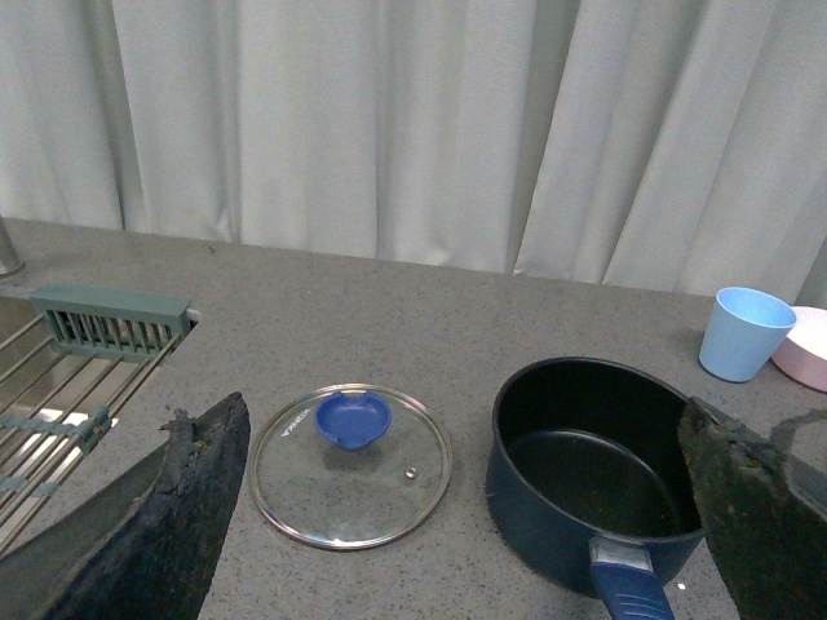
Of the cup and the pot, the one nearer the lens is the pot.
The length of the cup is about 0.10 m.
